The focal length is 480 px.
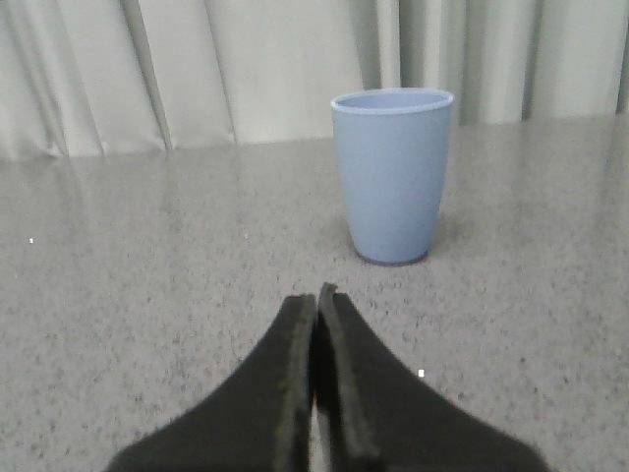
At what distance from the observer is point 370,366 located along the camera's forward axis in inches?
3.26

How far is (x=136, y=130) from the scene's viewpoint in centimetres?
64.8

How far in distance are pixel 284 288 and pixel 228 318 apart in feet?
0.14

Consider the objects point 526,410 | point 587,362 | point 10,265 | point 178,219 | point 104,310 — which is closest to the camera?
point 526,410

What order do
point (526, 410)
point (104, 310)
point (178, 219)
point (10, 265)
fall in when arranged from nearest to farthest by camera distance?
point (526, 410), point (104, 310), point (10, 265), point (178, 219)

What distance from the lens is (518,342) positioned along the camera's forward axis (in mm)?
248

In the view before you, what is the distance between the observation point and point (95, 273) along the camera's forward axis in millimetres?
350

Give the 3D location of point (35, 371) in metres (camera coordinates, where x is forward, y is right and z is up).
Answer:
(0.253, -0.146, -0.082)

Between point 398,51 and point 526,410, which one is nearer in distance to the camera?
point 526,410

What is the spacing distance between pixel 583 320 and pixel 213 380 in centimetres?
19.6

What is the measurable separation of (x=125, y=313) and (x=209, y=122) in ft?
1.31

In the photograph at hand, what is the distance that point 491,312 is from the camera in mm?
273

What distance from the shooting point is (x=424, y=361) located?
0.785 feet

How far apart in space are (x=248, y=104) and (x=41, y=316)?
1.379ft

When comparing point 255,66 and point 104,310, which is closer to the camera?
point 104,310

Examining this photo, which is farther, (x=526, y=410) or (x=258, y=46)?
(x=258, y=46)

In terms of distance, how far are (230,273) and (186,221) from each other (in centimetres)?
11.6

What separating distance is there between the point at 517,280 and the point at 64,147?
604mm

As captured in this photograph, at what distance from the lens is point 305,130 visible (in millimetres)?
671

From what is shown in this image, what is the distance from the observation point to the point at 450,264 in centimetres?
32.9

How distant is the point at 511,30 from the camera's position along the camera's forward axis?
0.64 m

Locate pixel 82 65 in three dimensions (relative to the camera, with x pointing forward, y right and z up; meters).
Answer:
(0.608, -0.292, 0.186)

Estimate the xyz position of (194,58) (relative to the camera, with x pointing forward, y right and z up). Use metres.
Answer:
(0.614, -0.154, 0.197)
